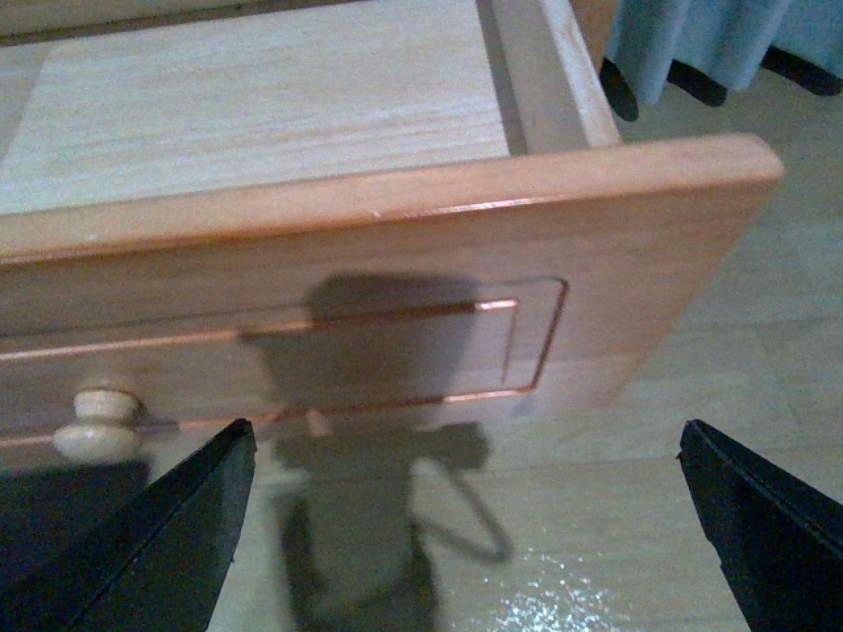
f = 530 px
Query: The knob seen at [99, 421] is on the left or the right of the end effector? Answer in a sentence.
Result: From the hand's current position, the knob seen at [99, 421] is to the left.
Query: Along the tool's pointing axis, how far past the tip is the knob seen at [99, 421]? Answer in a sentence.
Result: The knob seen at [99, 421] lies ahead of the gripper tips, along the gripper axis, by 49 mm.
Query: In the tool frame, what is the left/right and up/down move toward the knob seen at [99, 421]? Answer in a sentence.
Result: The alignment correction needed for the knob seen at [99, 421] in the end effector's frame is 109 mm left and 39 mm down.
